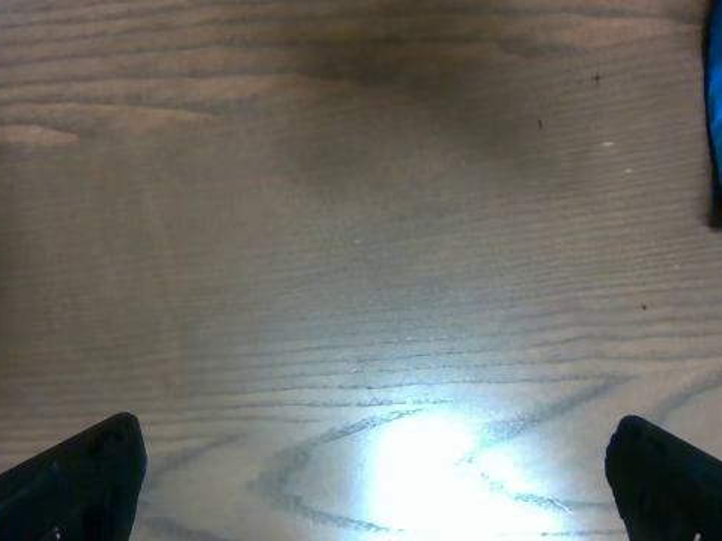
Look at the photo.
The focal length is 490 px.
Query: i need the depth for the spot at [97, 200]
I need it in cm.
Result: Depth: 28.2 cm.
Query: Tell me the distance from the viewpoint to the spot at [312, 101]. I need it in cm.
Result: Roughly 26.9 cm.
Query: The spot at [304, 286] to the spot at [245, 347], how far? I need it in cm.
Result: About 4.9 cm apart.
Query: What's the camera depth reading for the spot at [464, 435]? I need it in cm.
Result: 27.5 cm from the camera.
